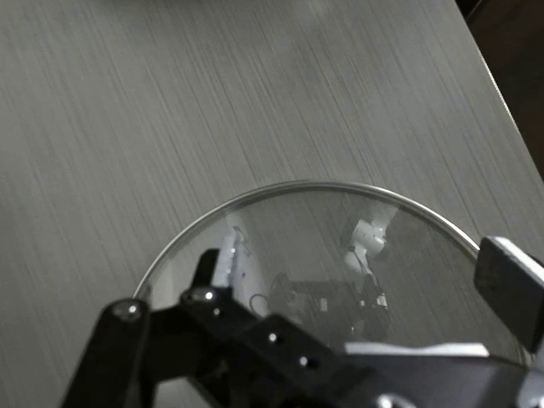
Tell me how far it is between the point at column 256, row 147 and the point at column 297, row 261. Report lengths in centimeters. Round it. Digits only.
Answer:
8
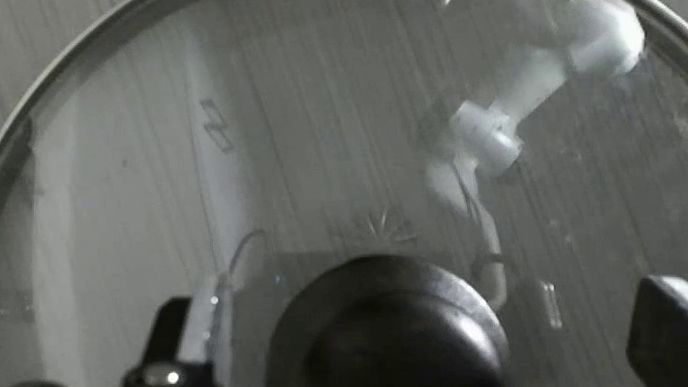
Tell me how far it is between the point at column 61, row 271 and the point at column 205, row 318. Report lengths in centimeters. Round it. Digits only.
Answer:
10
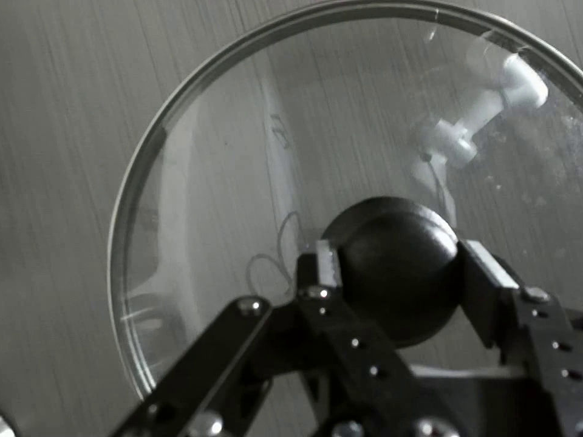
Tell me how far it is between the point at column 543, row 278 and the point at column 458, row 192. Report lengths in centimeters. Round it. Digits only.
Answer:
6
